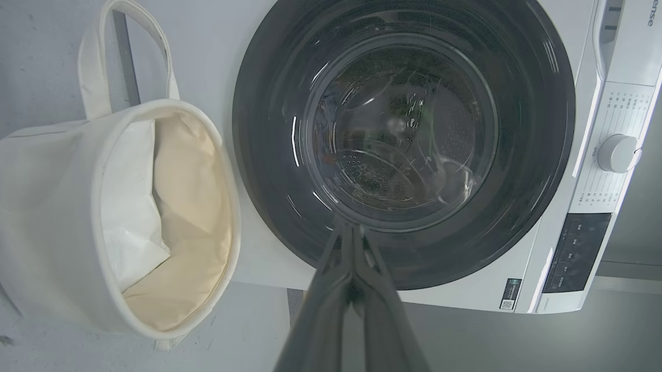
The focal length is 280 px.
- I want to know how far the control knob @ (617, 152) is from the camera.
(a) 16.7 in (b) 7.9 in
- a
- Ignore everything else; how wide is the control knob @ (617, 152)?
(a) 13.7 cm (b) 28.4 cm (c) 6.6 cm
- c
